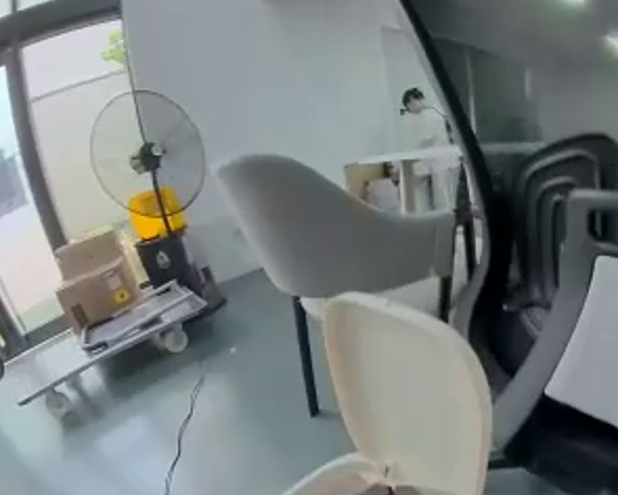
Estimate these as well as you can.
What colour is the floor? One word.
Grey
Camera-to-point at (323, 370) range?
1.214 metres
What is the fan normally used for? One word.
Cooling
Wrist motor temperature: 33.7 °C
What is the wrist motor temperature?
33.7 °C
Which one is closer to the lens, the point at (476, 38) or the point at (311, 225), in this image?
the point at (476, 38)
In terms of distance to the camera, which is greater: the point at (520, 208) or the spot seen at (407, 389)?
the point at (520, 208)
Depth estimate for the point at (193, 265), please.
2.628 metres
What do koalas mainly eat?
Eucalyptus leaves
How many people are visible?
There is one person visible.
